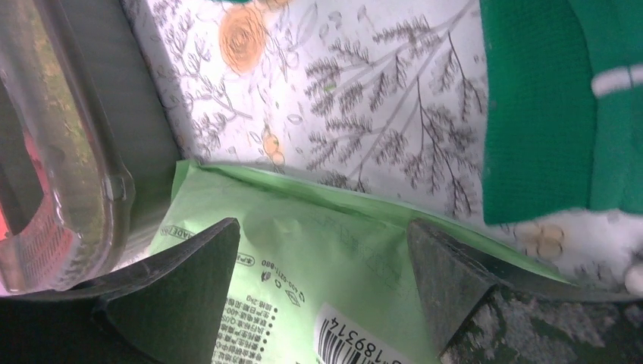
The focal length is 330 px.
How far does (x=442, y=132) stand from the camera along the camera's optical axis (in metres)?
0.138

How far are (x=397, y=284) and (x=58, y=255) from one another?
229 millimetres

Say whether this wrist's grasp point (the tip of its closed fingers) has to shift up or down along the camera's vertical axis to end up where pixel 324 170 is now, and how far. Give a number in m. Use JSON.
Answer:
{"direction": "up", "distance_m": 0.027}

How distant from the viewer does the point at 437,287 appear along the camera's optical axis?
11.1 centimetres

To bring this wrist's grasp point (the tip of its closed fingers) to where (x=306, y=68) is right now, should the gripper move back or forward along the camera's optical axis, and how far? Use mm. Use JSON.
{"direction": "forward", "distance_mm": 20}

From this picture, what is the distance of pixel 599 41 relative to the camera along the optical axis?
8.0cm

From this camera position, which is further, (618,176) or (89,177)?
(89,177)

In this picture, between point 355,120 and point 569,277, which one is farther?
point 355,120

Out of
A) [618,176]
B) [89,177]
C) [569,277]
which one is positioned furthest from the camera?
[89,177]

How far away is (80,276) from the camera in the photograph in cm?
22.2

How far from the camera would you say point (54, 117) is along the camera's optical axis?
0.180 meters

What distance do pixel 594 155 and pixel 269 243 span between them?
0.125 metres

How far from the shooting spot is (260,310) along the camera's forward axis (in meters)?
0.149

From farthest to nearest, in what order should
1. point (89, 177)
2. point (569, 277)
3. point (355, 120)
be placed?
point (89, 177), point (355, 120), point (569, 277)

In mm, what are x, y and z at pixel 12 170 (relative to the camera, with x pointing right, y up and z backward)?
(-333, 17, -346)

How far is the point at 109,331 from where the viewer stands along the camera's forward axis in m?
0.061

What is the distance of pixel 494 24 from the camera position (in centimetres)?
10.0

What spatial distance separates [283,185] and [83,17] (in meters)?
0.171

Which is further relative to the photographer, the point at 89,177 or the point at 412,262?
the point at 89,177

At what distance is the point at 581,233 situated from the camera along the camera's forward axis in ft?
0.382

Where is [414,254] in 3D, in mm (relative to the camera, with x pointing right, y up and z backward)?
(38, -29, -140)

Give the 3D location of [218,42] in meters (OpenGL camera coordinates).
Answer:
(-0.066, 0.089, -0.202)

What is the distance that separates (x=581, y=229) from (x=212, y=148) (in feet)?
0.670

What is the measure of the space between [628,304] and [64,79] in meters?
0.243

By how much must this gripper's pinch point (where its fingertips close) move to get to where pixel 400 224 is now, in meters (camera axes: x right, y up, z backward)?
(0.036, 0.000, -0.002)

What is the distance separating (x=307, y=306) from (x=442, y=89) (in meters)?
0.108

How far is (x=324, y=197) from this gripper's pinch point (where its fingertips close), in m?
0.021
